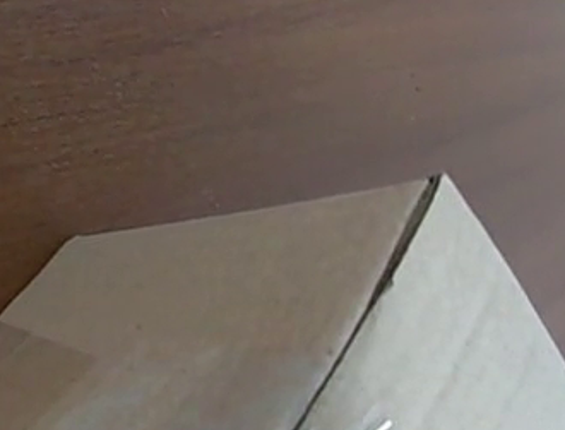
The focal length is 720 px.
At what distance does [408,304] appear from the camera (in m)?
0.112

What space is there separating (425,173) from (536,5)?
0.197 m

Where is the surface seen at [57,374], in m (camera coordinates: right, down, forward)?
(-0.050, 0.037, 0.158)

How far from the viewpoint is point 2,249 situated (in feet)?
0.752

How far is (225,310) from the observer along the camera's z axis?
0.434ft

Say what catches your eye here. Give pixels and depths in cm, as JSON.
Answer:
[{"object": "box", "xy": [196, 350], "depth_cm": 12.7}]

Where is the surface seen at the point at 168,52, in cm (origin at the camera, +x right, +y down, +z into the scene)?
(-4.4, -6.3, 27.5)

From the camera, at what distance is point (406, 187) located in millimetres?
124

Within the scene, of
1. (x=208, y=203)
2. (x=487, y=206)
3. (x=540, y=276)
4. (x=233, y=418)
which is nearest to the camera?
(x=233, y=418)

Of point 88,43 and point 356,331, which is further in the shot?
point 88,43

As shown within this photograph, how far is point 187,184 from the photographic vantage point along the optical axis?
278 mm

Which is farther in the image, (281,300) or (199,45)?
(199,45)

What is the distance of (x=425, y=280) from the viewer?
0.378 feet

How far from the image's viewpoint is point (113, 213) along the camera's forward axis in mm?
257

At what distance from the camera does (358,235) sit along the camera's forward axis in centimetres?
12.2

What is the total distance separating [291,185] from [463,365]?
0.198m

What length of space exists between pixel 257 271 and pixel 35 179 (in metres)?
0.131

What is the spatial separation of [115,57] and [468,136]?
0.224 meters
